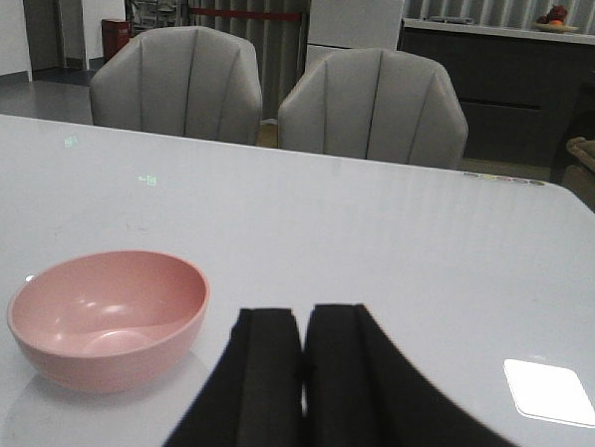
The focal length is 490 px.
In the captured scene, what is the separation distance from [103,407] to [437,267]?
0.370 m

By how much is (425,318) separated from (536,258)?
22.2 centimetres

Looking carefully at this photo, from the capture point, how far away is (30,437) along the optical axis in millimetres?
307

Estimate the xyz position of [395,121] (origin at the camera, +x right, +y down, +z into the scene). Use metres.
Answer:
(0.259, -0.271, 1.300)

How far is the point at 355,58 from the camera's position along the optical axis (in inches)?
51.69

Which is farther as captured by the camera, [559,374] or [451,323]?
[451,323]

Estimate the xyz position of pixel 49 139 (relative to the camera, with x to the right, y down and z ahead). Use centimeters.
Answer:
(-43.2, -14.7, 85.1)

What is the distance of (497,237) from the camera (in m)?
0.644

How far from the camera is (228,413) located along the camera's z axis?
8.2 centimetres

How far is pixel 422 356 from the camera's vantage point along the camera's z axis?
16.28 inches

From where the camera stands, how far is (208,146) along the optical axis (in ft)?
2.971

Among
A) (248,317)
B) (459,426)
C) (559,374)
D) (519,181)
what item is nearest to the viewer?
(459,426)

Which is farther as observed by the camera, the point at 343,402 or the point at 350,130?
the point at 350,130

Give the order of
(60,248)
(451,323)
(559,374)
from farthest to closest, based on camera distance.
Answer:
(60,248), (451,323), (559,374)

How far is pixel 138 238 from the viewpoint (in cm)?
55.3

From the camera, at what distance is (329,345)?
10.3cm

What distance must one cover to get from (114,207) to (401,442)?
0.607 m

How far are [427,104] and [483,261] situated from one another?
765 millimetres

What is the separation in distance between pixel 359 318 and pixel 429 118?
121.3 cm

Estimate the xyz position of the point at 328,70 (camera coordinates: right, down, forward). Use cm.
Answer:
(8.2, -40.8, 130.1)

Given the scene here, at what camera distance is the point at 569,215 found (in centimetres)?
74.2

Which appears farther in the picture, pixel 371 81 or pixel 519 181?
pixel 371 81

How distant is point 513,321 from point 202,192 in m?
0.429
